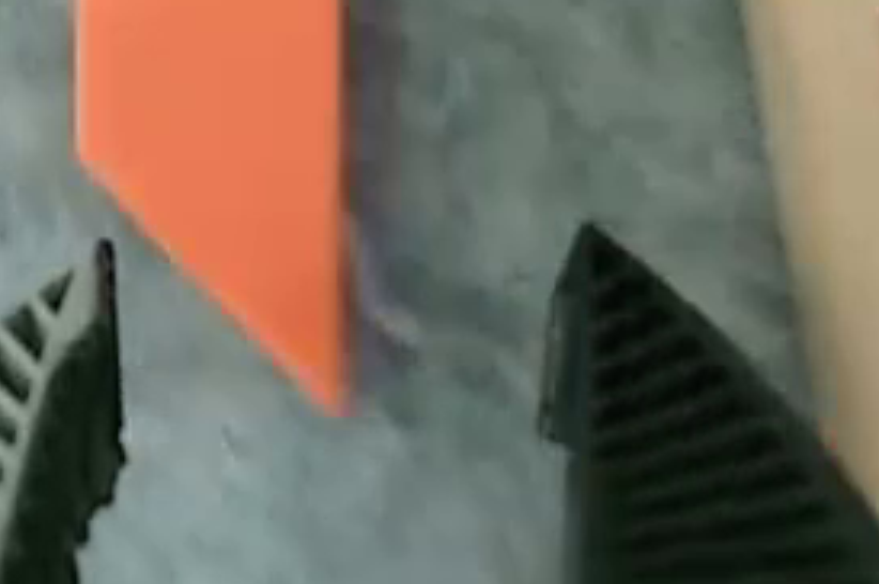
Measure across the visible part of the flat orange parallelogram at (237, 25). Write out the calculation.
Actual size ~ 2.8 cm
Edge pixels: (72, 30), (345, 23)
Size in the image = sqrt((345 - 72)**2 + (30 - 23)**2) = 273 px
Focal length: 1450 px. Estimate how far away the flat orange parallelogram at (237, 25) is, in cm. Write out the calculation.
Depth = focal length * actual size / size in the image = 1450 * 2.8 / 273 = 14.9 cm
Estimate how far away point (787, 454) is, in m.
0.097
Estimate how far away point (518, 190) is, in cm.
15.2
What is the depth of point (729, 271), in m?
0.152
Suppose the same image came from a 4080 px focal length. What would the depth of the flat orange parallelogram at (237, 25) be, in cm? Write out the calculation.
Depth = focal length * actual size / size in the image = 4080 * 2.8 / 273 = 41.8 cm
